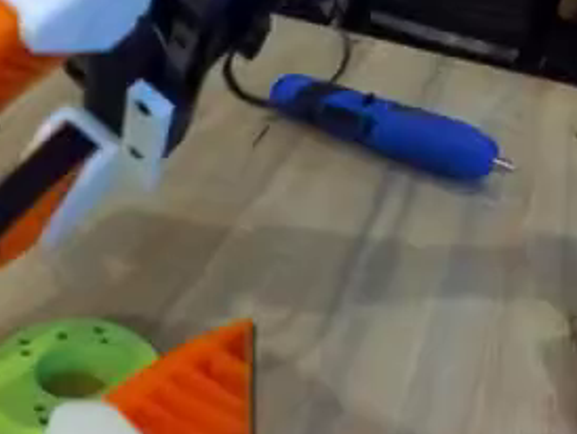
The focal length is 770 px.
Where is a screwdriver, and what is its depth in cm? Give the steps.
Position in the image: (413, 135)
Opposite edges: (271, 89), (513, 170)
Span in pixels = sqrt((513 - 271)**2 + (170 - 89)**2) = 255 px
Actual span ~ 22.3 cm
Depth = focal length * actual span / span in pixels = 770 * 22.3 / 255 = 67.3 cm
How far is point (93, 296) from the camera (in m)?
0.457
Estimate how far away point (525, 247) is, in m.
0.569
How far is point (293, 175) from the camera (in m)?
0.611
